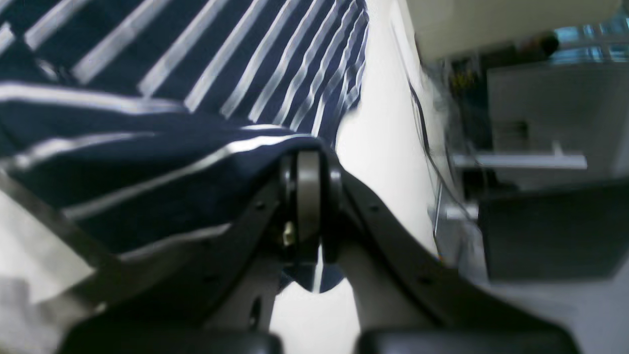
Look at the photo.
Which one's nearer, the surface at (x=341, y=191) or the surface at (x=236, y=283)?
surface at (x=236, y=283)

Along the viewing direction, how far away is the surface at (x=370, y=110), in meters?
0.475

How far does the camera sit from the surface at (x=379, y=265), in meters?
0.067

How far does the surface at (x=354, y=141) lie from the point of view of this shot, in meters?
0.429

